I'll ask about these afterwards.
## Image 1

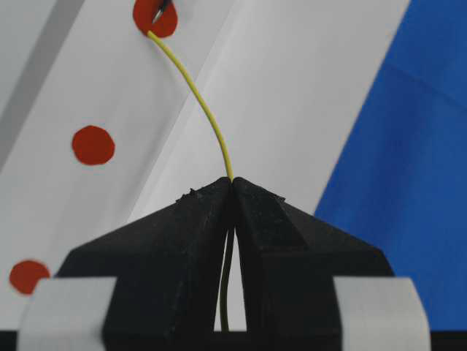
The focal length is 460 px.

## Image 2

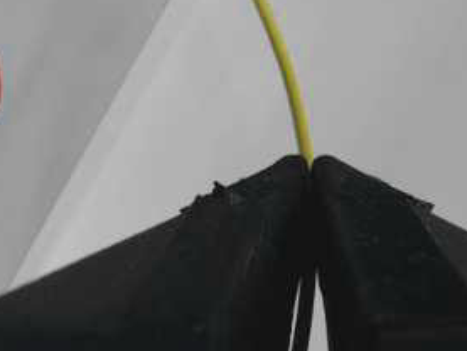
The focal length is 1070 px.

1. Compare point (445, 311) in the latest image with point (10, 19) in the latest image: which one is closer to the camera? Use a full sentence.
Comparing point (445, 311) in the latest image and point (10, 19) in the latest image, the smaller distance from the camera belongs to point (445, 311) in the latest image.
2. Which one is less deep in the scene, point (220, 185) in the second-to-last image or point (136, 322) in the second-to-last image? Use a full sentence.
Of point (220, 185) in the second-to-last image and point (136, 322) in the second-to-last image, the shallower in depth is point (136, 322) in the second-to-last image.
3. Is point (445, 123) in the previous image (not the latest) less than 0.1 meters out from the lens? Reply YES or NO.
NO.
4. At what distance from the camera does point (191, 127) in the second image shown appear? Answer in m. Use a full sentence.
Point (191, 127) in the second image shown sits 0.211 meters from the camera.
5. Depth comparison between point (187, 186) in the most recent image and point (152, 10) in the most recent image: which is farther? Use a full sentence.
Checking point (187, 186) in the most recent image against point (152, 10) in the most recent image, the farther from the camera turns out to be point (187, 186) in the most recent image.
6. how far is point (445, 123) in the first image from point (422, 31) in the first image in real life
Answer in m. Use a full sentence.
From point (422, 31) in the first image to point (445, 123) in the first image it is 0.051 meters.
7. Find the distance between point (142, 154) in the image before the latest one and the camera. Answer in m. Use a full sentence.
Point (142, 154) in the image before the latest one lies at roughly 0.193 meters from the camera.
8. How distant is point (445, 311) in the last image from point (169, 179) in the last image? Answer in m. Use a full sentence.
The Euclidean distance from point (169, 179) in the last image to point (445, 311) in the last image measures 0.132 meters.
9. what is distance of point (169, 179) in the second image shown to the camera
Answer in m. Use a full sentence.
Measured from the camera, point (169, 179) in the second image shown is 0.212 meters away.
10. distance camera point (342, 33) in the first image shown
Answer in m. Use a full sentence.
The camera's distance to point (342, 33) in the first image shown comes out to 0.230 meters.
